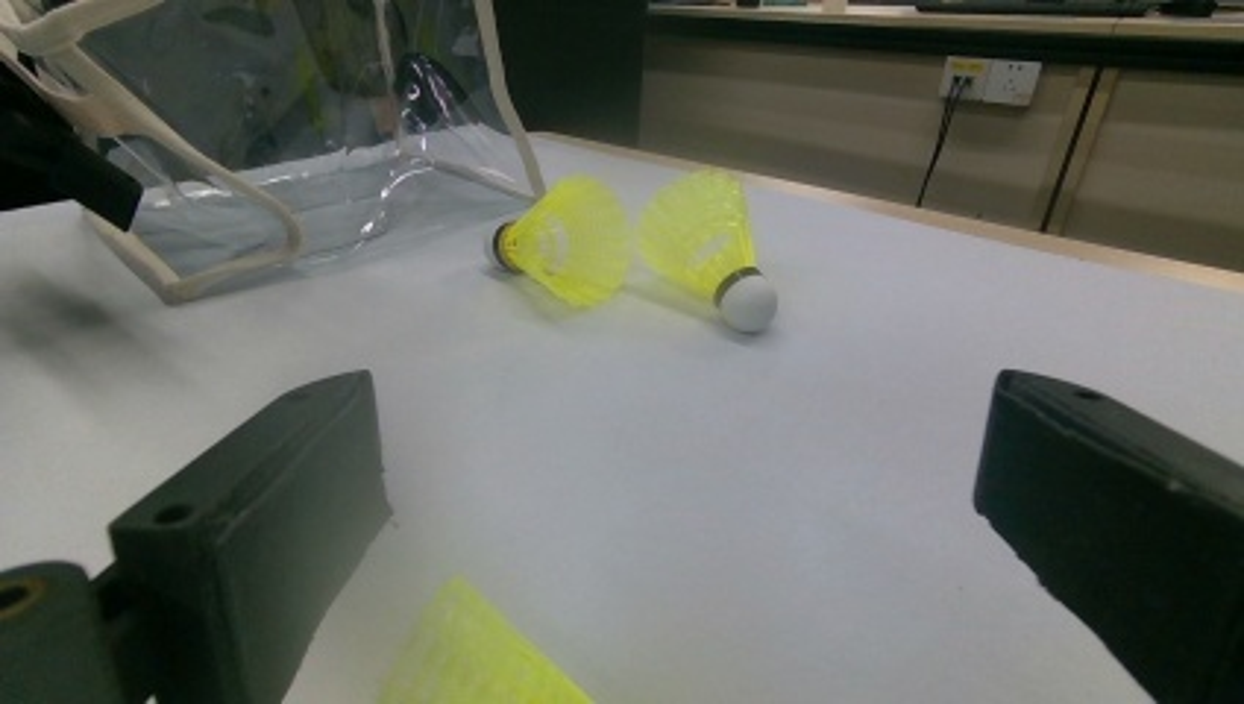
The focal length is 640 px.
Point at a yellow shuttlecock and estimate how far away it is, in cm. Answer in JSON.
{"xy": [696, 250], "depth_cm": 30.8}
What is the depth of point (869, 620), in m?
0.166
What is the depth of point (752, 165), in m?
1.719
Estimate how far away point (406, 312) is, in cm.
32.0
